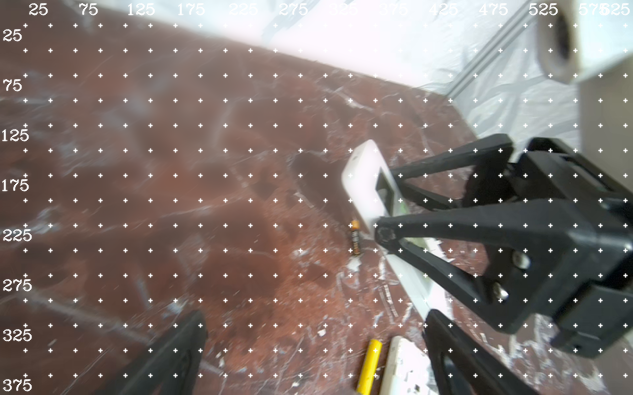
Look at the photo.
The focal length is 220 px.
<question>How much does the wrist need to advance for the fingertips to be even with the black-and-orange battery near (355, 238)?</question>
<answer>Approximately 157 mm</answer>
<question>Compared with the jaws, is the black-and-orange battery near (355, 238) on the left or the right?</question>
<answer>Right</answer>
